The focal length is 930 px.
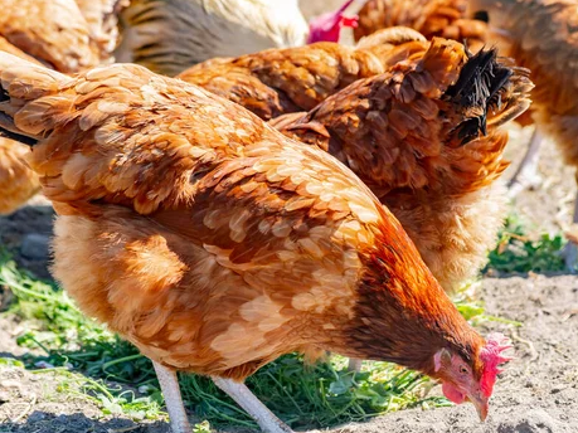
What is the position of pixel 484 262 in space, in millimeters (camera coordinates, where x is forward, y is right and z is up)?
(4217, 883, -208)

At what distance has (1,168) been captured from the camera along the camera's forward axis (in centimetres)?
476

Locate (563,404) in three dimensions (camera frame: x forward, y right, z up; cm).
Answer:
(368, 108, -74)

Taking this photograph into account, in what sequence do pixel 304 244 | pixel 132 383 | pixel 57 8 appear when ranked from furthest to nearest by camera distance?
pixel 57 8 → pixel 132 383 → pixel 304 244

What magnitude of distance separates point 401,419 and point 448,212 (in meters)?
0.89

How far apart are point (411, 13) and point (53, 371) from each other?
3055 millimetres

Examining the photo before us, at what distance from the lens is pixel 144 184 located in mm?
3346

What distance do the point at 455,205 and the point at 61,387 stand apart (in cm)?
183

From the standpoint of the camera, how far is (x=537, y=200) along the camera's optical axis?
6.31 metres

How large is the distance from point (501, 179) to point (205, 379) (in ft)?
10.1

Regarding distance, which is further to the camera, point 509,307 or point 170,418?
point 509,307

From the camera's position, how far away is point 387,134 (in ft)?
12.8

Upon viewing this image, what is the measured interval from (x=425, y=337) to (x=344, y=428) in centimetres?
76

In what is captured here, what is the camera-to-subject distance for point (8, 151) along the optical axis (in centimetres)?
478

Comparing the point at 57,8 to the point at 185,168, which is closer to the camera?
the point at 185,168

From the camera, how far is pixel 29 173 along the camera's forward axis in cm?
484

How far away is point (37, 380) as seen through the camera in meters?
3.97

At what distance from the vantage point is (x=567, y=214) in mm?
6138

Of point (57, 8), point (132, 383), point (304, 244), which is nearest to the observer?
point (304, 244)

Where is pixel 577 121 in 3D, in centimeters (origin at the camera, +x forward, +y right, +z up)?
(518, 160, 53)

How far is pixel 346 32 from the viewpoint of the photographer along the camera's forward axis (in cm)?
803

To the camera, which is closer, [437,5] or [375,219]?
[375,219]

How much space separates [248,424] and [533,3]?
3.02 meters
